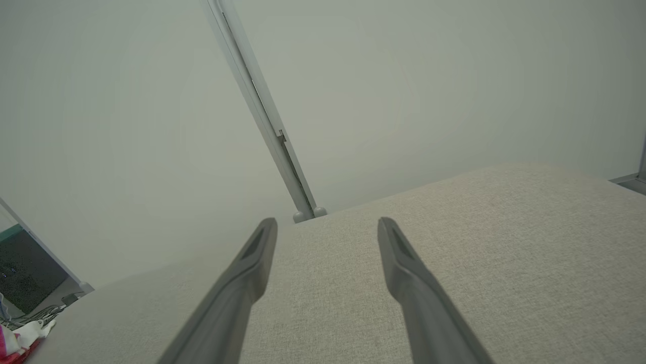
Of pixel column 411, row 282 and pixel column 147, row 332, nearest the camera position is pixel column 411, row 282.
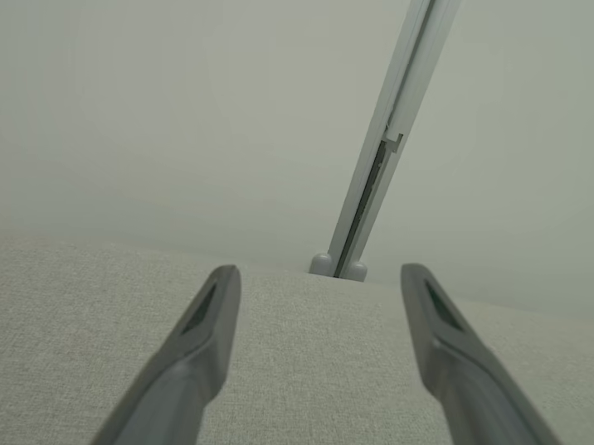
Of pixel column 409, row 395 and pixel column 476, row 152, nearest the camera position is pixel column 409, row 395.
